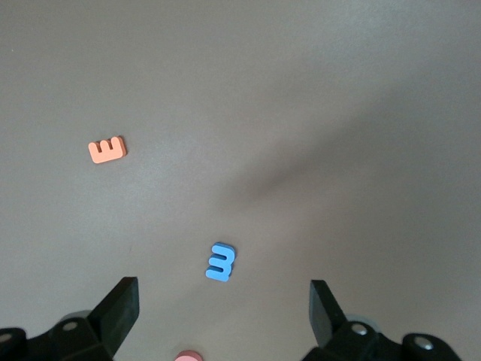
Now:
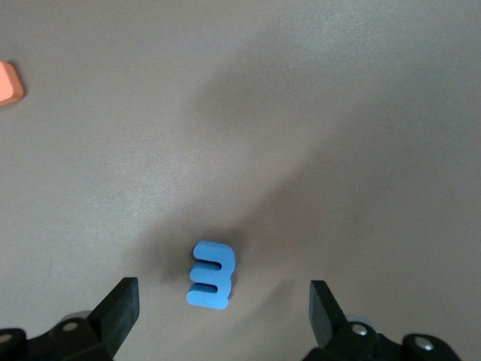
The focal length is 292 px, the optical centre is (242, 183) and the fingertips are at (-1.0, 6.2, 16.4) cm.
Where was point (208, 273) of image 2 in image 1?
[219, 261]
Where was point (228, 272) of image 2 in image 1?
[230, 262]
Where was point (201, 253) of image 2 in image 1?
[216, 250]
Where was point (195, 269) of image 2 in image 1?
[212, 258]
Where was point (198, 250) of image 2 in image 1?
[214, 248]
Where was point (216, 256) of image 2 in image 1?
[224, 252]
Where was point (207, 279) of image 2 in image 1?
[218, 264]
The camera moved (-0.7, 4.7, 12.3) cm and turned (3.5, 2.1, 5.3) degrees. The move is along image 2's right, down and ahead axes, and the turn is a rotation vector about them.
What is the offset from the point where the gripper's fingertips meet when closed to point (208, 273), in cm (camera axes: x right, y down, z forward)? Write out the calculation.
In image 1: (219, 261)
Lens distortion: small, but there's too little parallax to triangulate reliably
Estimated depth: about 16.5 cm
Right of the camera = (x - centre x) * depth / focal length = (208 - 242) * 16.5 / 292 = -1.9 cm
Down from the camera = (y - centre y) * depth / focal length = (273 - 183) * 16.5 / 292 = 5.1 cm
From the fingertips = (right, down, depth) - fingertips = (-1.9, 5.1, 16.5) - (-1.0, 6.2, 16.4) = (-0.9, -1.1, 0.1) cm
Would closing now pinch that exact spot? maybe
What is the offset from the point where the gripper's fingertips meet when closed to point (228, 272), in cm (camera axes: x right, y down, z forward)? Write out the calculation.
In image 1: (230, 262)
Lens distortion: small, but there's too little parallax to triangulate reliably
Estimated depth: about 16.5 cm
Right of the camera = (x - centre x) * depth / focal length = (228 - 242) * 16.5 / 292 = -0.8 cm
Down from the camera = (y - centre y) * depth / focal length = (272 - 183) * 16.5 / 292 = 5.0 cm
From the fingertips = (right, down, depth) - fingertips = (-0.8, 5.0, 16.5) - (-1.0, 6.2, 16.4) = (0.2, -1.2, 0.1) cm
Would closing now pinch that exact spot? maybe
